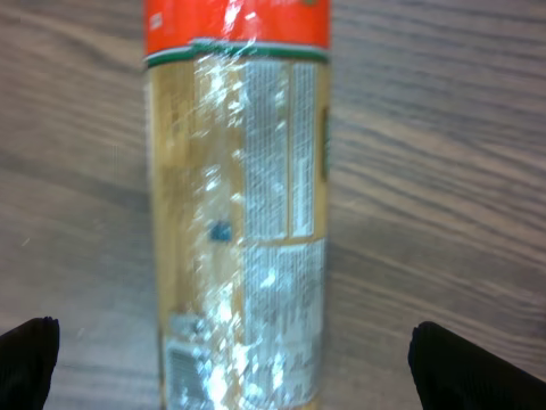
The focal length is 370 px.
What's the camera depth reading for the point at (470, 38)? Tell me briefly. Looks like 7.3 in.
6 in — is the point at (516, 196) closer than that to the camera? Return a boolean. false
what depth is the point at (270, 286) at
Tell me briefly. 6.3 in, roughly.
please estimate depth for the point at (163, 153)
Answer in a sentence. I'd say 6.2 in.
